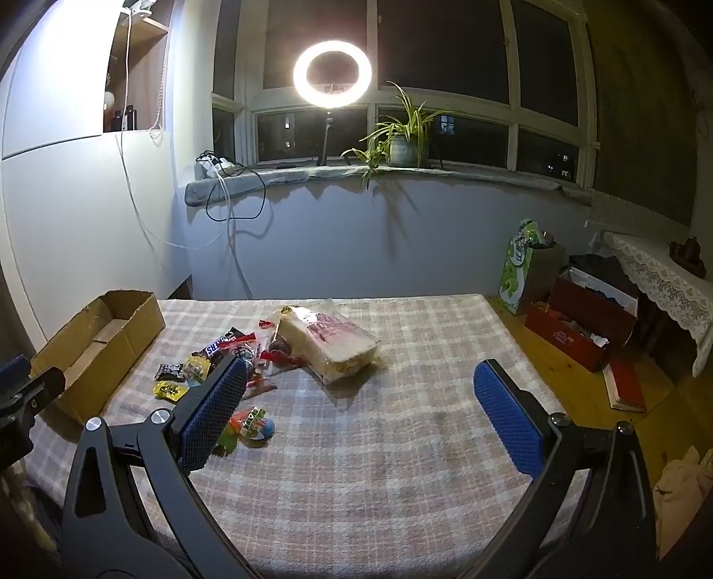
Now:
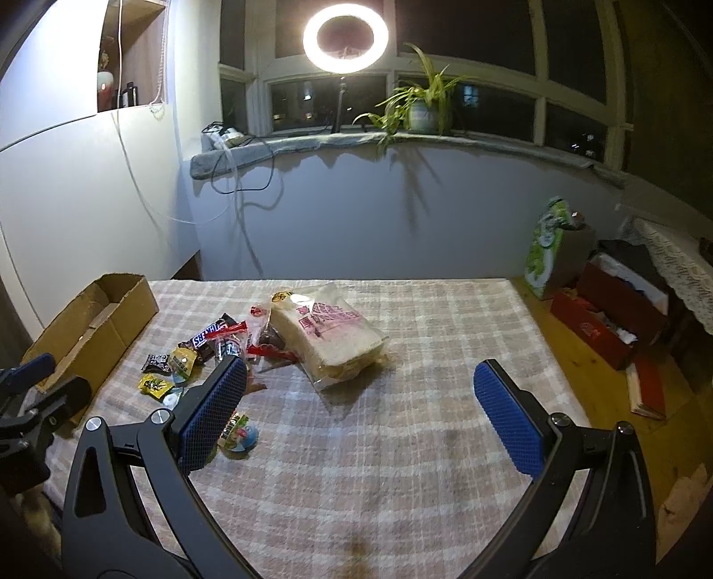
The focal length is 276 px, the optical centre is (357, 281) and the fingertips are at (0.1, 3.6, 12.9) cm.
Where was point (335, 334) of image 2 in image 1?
[336, 339]
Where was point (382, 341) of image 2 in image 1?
[375, 344]
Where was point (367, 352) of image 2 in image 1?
[365, 352]
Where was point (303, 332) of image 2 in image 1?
[311, 337]
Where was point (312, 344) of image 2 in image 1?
[319, 346]
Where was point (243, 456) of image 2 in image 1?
[262, 444]
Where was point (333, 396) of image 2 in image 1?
[338, 391]
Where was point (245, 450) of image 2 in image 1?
[264, 438]
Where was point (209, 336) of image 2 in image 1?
[221, 346]
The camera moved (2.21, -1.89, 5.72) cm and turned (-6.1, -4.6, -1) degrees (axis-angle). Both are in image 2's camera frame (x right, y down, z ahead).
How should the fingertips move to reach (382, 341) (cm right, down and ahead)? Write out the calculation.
In image 1: (375, 344)
Lens distortion: small
Without the rotation = (375, 344) rotated by (6.1, 4.6, 1) degrees = (396, 315)
Disparity in y = 315 - 341 = -26 px
Pixels from centre = 315 - 281 = 34 px
Depth = (focal length · move down - pixels from centre · move ahead) / disparity = (276 · (-1.89) - 34 · 5.72) / (-26) = (-521.64 - 194.48) / (-26) = -716.12 / (-26) = 27.5 cm
Right of the camera = (x - centre x) · depth / focal length = (382 - 357) · 27.5 / 276 = 2.5 cm
Down from the camera = (y - centre y) · depth / focal length = (341 - 281) · 27.5 / 276 = 6.0 cm
Offset = (right, down, depth) - fingertips = (2.5, 6.0, 27.5) - (0.1, 3.6, 12.9) = (2.4, 2.4, 14.6) cm
Is that point where the fingertips would close? no
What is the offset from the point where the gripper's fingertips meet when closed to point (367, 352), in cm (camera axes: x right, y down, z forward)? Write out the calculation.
In image 1: (365, 352)
Lens distortion: small
Without the rotation = (365, 352) rotated by (6.1, 4.6, 1) degrees = (386, 322)
Disparity in y = 322 - 352 = -30 px
Pixels from centre = 322 - 281 = 41 px
Depth = (focal length · move down - pixels from centre · move ahead) / disparity = (276 · (-1.89) - 41 · 5.72) / (-30) = (-521.64 - 234.52) / (-30) = -756.16 / (-30) = 25.2 cm
Right of the camera = (x - centre x) · depth / focal length = (367 - 357) · 25.2 / 276 = 0.9 cm
Down from the camera = (y - centre y) · depth / focal length = (352 - 281) · 25.2 / 276 = 6.5 cm
Offset = (right, down, depth) - fingertips = (0.9, 6.5, 25.2) - (0.1, 3.6, 12.9) = (0.8, 2.9, 12.3) cm
Is that point where the fingertips would close? no
